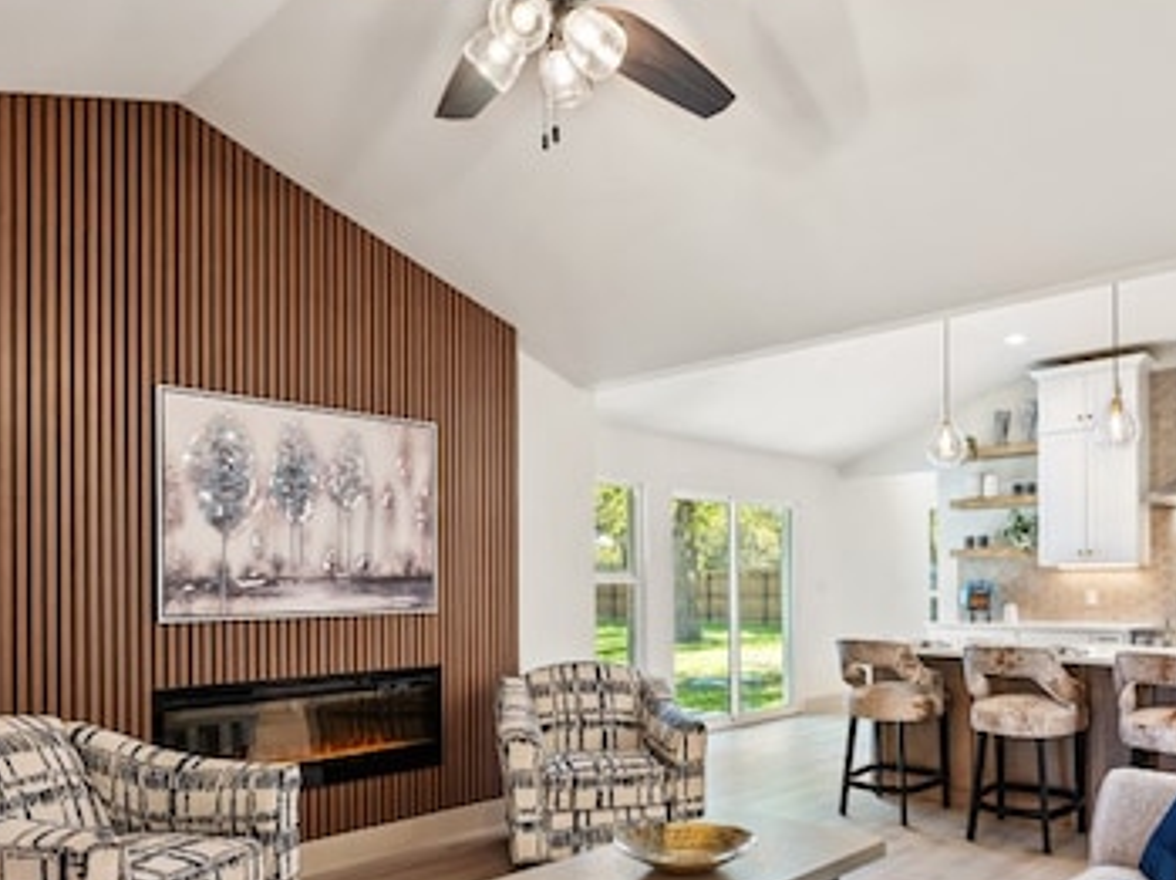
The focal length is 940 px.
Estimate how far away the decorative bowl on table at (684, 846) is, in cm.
253.6
